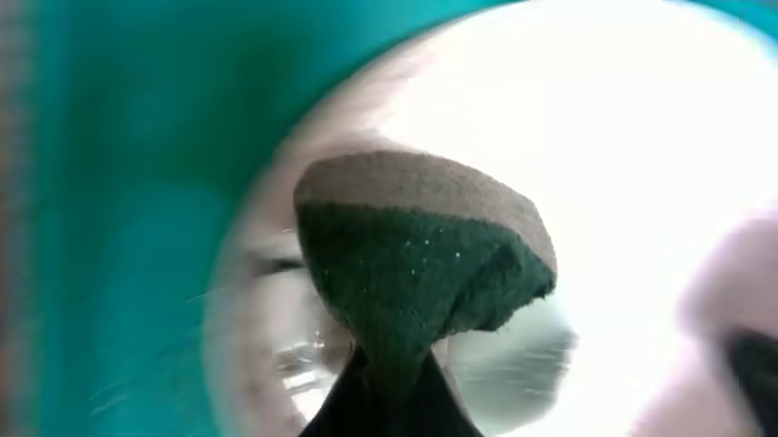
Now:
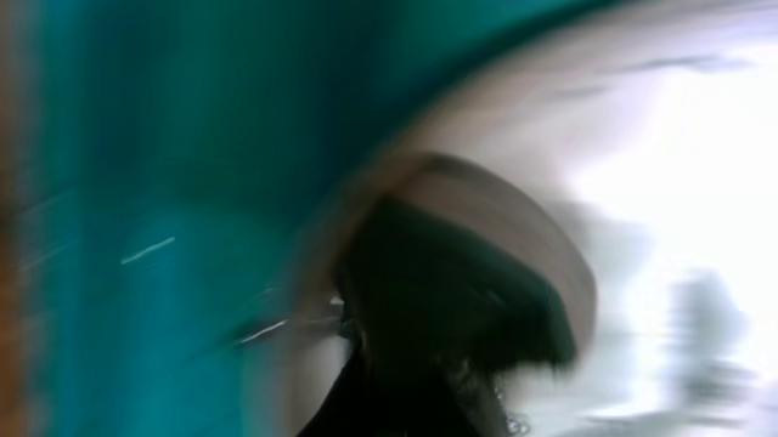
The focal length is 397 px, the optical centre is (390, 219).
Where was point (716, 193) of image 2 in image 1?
[559, 151]
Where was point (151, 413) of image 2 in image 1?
[126, 416]
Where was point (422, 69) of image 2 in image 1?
[328, 81]
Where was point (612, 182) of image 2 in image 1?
[484, 152]
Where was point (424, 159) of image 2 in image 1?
[340, 150]
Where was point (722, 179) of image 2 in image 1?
[561, 140]
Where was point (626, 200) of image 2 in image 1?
[498, 164]
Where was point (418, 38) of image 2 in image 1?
[321, 58]
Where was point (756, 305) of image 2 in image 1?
[609, 234]
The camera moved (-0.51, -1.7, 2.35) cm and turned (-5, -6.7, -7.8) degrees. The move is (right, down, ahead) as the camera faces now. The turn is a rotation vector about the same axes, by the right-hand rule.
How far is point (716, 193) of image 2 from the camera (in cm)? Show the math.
Same point in image 1: (559, 151)
Lens distortion: small
With the camera's turn undone = (559, 151) rotated by (5, 6.7, 7.8) degrees = (631, 138)
Disparity in x = 631 - 716 = -85 px
Pixels from centre = 631 - 390 = 241 px
Depth = (focal length × move right - pixels from centre × move ahead) / disparity = (397 × (-0.51) - 241 × 2.35) / (-85) = (-202.47 - 566.35) / (-85) = -768.82 / (-85) = 9.0 cm
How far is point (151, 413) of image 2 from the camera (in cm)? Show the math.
Same point in image 1: (126, 416)
Lens distortion: small
With the camera's turn undone = (126, 416) rotated by (5, 6.7, 7.8) degrees = (176, 333)
Disparity in y = 333 - 413 = -80 px
Pixels from centre = 333 - 219 = 114 px
Depth = (focal length × move down - pixels from centre × move ahead) / disparity = (397 × (-1.7) - 114 × 2.35) / (-80) = (-674.9 - 267.9) / (-80) = -942.8 / (-80) = 11.8 cm
